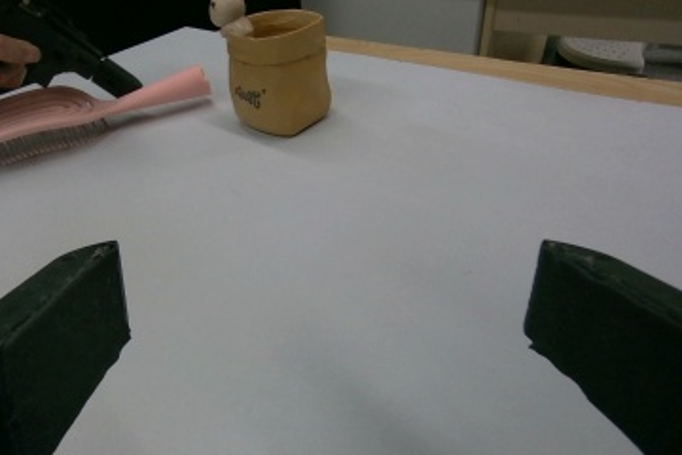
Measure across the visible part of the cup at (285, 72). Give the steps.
True size ≈ 7.4 cm
Endpoints: (230, 77), (326, 69)
Apparent size = √((326 − 230)² + (77 − 69)²) = 96 px
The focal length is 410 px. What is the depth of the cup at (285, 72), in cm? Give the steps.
Depth = focal length × true size / apparent size = 410 × 7.4 / 96 = 31.6 cm
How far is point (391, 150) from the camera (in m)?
0.292
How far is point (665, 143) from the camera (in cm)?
25.4
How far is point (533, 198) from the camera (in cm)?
23.3
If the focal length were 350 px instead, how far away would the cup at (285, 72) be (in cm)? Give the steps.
Depth = focal length × true size / apparent size = 350 × 7.4 / 96 = 27.0 cm
